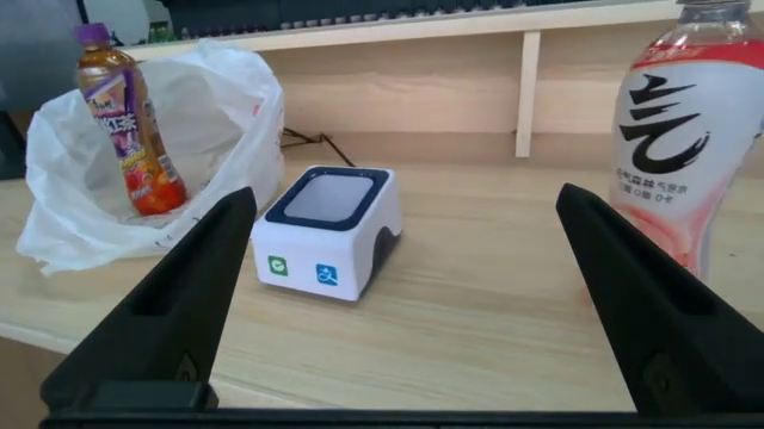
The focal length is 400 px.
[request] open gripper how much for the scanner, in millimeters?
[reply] Around 119 millimetres, I'd say.
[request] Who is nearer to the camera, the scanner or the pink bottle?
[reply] The closer one is the pink bottle.
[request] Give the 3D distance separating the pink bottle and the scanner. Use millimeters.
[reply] It's about 224 millimetres.
